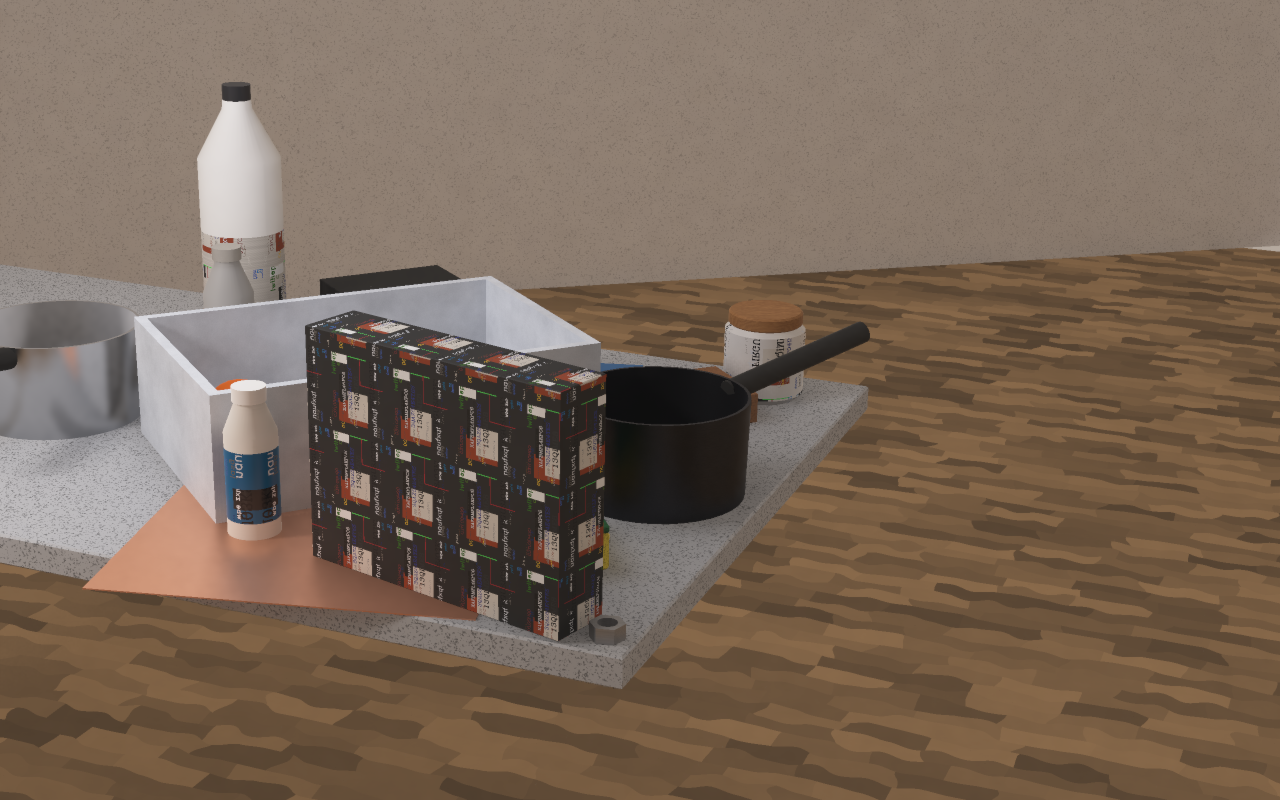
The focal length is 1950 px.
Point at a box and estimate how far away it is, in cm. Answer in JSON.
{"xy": [458, 470], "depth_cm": 153.9}
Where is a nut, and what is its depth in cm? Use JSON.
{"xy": [607, 630], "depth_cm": 151.7}
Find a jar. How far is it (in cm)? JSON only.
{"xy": [763, 342], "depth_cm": 204.2}
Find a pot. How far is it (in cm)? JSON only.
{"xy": [692, 454], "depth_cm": 173.7}
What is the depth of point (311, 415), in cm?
162.4
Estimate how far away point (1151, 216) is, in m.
5.72
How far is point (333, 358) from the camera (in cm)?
159.1
